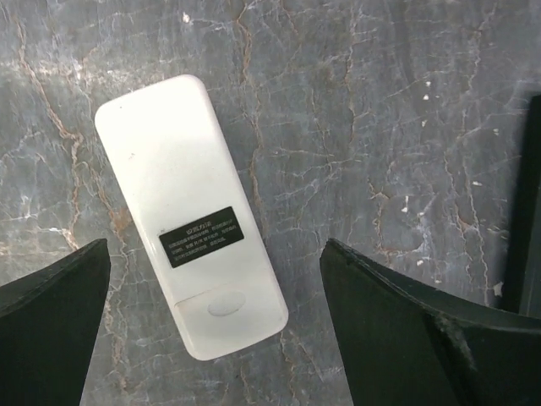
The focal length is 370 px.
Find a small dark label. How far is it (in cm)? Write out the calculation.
Position in the image: (214, 232)
Opposite edges: (166, 252), (237, 222)
Span in the image = sqrt((237 - 166)**2 + (252 - 222)**2) = 77 px
Physical span ~ 3.6 cm
Depth = focal length * physical span / span in the image = 370 * 3.6 / 77 = 17.3 cm
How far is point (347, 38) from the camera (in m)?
0.188
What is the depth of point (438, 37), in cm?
19.2
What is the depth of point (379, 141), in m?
0.194
